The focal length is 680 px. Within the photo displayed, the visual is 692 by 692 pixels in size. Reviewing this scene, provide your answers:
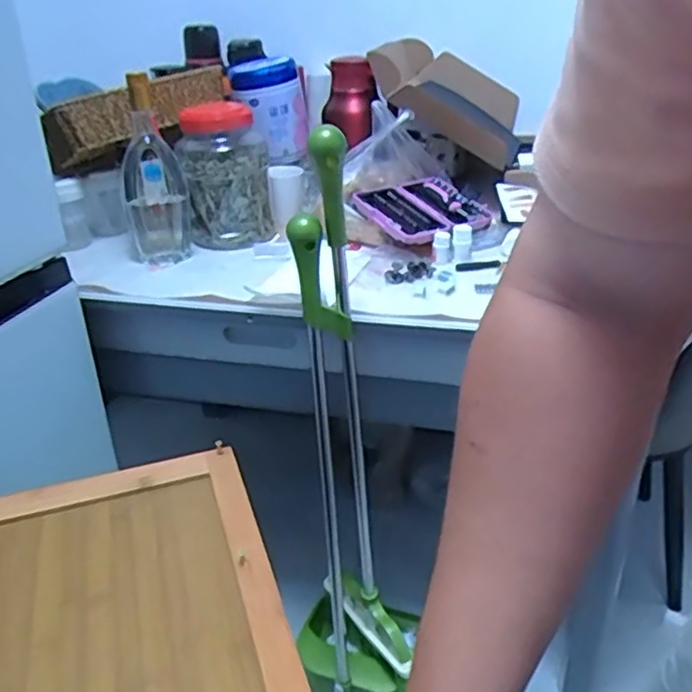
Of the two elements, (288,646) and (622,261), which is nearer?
(622,261)

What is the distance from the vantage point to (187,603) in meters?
0.548

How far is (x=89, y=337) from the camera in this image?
102.7 cm

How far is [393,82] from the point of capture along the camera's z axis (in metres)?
1.182

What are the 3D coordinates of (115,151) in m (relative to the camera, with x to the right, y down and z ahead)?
(-0.387, -0.326, 1.135)

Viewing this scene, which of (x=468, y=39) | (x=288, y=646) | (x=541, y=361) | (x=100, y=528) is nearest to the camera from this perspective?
(x=541, y=361)

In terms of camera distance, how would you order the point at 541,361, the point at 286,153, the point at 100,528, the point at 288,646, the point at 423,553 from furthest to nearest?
the point at 423,553
the point at 286,153
the point at 100,528
the point at 288,646
the point at 541,361

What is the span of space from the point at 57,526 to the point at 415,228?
66.0 centimetres

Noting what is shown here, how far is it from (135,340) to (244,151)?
36.1 cm

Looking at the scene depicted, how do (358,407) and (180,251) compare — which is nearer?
(358,407)

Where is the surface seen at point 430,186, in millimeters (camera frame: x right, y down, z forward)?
(144, -271, 1153)

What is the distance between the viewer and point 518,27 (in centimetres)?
143.5

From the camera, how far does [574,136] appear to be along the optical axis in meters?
0.276

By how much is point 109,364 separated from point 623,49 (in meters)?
0.966

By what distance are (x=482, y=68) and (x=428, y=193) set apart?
0.514 meters

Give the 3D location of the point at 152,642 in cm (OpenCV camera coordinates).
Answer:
(-14.7, 22.5, 51.4)

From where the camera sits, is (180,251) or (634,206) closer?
(634,206)

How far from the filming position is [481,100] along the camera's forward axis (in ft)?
4.887

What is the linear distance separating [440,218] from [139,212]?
47.5 centimetres

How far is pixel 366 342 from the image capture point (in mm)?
877

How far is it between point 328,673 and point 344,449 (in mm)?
427

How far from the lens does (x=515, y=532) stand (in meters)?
0.310

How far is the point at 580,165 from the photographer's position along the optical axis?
0.277 meters
